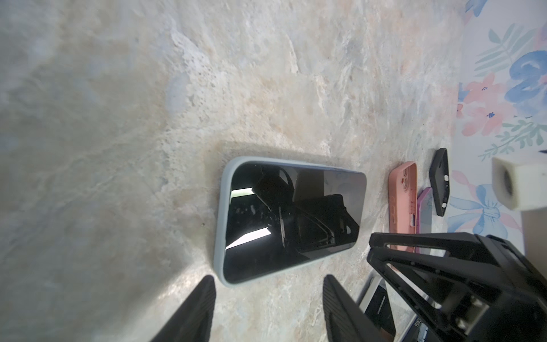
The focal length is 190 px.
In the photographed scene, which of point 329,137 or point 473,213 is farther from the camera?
point 473,213

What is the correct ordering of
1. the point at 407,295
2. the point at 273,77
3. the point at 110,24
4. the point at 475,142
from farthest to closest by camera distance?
the point at 475,142, the point at 407,295, the point at 273,77, the point at 110,24

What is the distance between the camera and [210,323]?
0.086 m

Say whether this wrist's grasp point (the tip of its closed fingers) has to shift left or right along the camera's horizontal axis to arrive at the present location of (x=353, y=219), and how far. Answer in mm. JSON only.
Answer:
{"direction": "right", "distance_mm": 83}

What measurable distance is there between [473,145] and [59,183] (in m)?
0.792

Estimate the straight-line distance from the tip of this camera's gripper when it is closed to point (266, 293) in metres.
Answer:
0.058

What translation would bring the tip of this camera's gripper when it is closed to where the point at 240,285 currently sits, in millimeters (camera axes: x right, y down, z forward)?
(-17, 12, 24)

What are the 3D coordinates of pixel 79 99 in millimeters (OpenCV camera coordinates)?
(-75, -29, 76)

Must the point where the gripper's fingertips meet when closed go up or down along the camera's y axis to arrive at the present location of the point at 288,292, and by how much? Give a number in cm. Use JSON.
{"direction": "down", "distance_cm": 3.9}

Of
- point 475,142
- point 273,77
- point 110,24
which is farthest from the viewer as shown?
point 475,142

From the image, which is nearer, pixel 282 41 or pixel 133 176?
pixel 133 176

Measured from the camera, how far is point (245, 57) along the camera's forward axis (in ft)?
0.390

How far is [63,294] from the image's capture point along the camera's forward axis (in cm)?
7.7

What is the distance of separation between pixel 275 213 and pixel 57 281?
0.104 m

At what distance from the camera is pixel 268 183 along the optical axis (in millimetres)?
120

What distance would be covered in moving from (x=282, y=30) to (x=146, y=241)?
0.489 feet

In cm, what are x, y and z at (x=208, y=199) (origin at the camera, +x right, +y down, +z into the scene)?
(-3.5, 1.3, 11.1)

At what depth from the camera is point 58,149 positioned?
0.241 feet

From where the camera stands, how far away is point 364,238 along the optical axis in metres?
0.232

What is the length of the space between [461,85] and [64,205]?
0.806 meters

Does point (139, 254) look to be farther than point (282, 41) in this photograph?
No

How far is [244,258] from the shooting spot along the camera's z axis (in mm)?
116

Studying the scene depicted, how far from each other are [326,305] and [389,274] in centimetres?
11.5

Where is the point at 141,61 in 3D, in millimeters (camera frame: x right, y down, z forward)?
(-58, -49, 87)

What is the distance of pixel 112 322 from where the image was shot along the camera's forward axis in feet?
0.287

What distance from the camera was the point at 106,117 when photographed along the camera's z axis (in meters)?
0.081

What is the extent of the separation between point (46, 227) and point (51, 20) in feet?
0.236
